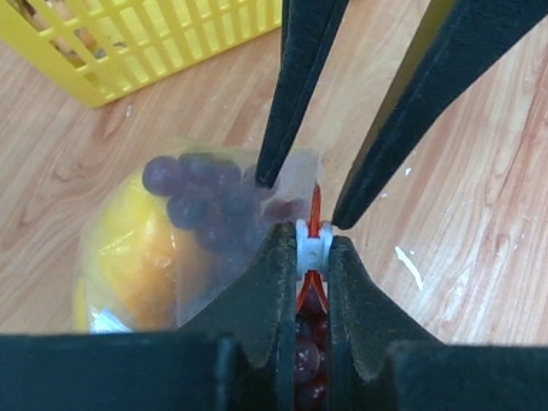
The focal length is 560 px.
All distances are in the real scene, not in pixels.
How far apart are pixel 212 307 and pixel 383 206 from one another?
0.320 meters

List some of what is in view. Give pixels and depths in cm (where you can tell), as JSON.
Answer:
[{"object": "purple grapes", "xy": [194, 199]}, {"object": "red-orange zipper", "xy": [311, 242], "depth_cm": 13.2}, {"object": "yellow pepper", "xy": [128, 253]}]

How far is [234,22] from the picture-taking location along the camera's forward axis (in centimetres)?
39.9

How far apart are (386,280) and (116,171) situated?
0.696 ft

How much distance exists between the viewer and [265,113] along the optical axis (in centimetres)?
42.7

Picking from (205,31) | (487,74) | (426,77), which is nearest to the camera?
(426,77)

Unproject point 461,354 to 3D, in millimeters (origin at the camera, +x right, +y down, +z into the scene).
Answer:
(11, 9, 33)

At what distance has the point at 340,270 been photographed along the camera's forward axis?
11.0 cm

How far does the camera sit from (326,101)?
1.401 feet

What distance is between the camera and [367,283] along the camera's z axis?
4.03 inches

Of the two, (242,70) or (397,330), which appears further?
(242,70)

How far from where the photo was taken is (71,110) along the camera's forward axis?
1.436 ft

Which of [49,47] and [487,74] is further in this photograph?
[487,74]

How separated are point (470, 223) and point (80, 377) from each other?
389mm

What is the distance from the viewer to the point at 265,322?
0.277ft

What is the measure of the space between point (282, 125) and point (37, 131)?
14.21 inches

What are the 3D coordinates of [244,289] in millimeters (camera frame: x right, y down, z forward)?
(-5, 15, 101)

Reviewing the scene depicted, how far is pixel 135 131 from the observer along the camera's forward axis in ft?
1.407
